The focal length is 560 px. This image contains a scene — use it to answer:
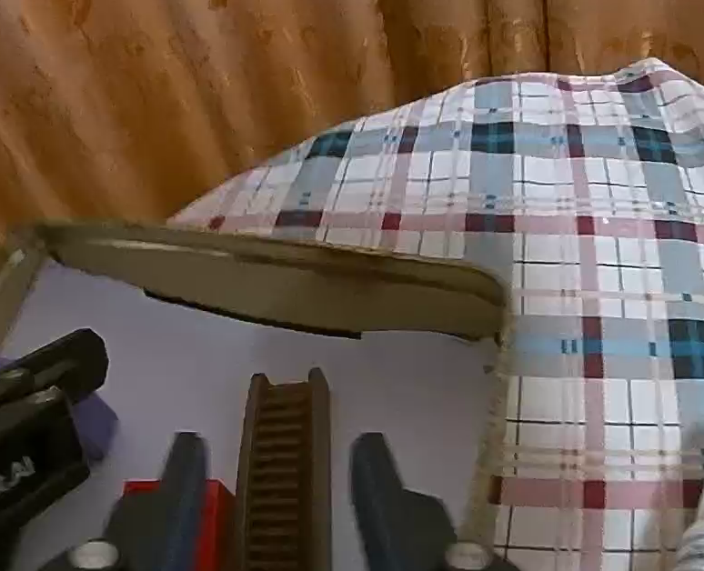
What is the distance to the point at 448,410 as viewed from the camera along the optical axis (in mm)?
167

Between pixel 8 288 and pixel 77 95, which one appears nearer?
pixel 8 288

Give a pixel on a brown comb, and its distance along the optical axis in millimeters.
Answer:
[283,524], 141 millimeters

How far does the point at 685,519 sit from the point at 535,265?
0.11m

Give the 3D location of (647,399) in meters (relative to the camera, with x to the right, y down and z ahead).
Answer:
(0.102, 0.037, 0.170)

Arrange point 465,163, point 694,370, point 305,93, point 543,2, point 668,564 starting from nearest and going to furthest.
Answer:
point 668,564 → point 694,370 → point 465,163 → point 543,2 → point 305,93

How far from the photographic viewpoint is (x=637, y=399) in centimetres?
17.1

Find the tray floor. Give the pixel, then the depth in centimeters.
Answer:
(186, 368), 19.5 centimeters

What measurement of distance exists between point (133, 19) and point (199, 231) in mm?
468

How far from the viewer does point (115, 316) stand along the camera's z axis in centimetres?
20.8

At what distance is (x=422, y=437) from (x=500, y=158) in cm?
13.8

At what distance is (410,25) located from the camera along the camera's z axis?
439 millimetres

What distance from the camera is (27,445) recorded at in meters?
0.09

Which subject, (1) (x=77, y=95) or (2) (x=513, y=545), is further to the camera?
(1) (x=77, y=95)

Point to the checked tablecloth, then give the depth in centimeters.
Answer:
(677,270), 19.6 centimeters

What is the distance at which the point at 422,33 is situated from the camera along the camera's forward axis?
0.44 m

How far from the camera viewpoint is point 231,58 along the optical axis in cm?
45.7

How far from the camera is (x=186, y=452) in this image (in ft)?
0.34

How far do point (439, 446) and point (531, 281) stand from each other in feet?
0.26

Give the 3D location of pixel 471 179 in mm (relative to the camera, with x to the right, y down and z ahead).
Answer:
(53, -46, 238)
